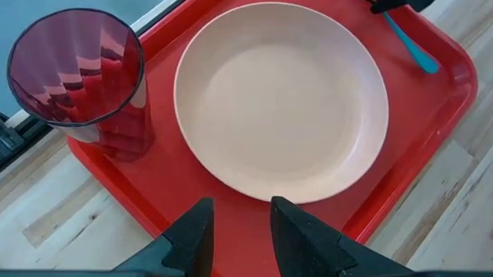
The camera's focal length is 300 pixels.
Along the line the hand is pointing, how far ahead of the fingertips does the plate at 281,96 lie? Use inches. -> 11.1 in
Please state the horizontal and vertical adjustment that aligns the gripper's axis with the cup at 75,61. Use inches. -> Left by 5.1 in, then up by 1.9 in
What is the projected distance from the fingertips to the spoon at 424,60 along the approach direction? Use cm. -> 33.3 cm
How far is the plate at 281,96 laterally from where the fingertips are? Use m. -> Right by 0.067 m
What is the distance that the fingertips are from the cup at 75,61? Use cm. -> 21.1 cm
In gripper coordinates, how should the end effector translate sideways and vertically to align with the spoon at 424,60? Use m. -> Right by 0.274 m, then up by 0.046 m
